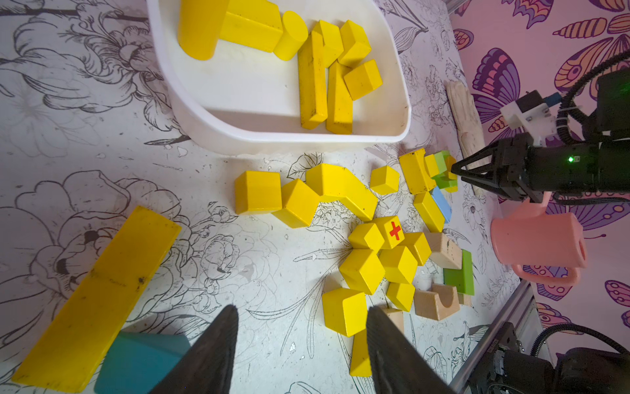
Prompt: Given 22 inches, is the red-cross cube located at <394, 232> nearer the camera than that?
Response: yes

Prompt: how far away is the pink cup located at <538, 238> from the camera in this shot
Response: ~16.4 inches

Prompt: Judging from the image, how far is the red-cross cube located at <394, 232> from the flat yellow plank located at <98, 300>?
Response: ~10.0 inches

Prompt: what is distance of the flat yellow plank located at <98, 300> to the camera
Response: ~4.8 inches

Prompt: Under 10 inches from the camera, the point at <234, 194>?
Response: yes

